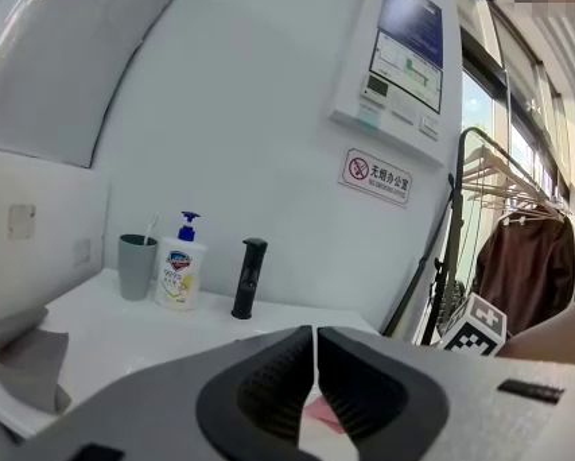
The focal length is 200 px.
Next, the distance between point [209, 294] and point [146, 121]. Measure in centimeters. Digits only. 47.8
Next, the distance between point [224, 61] and point [248, 154]. Measure in centimeters. Digits only. 29.0
Next, the distance between point [225, 353] and point [129, 198]. Measure in centimeters. Digits only. 56.4
In this picture, how far from the camera is point [129, 198] (centimeters)? Digits only. 46.9
distance camera point [249, 208]
Measure in centimeters. Digits only. 52.2
closer to camera: point [225, 353] or point [224, 61]? point [225, 353]
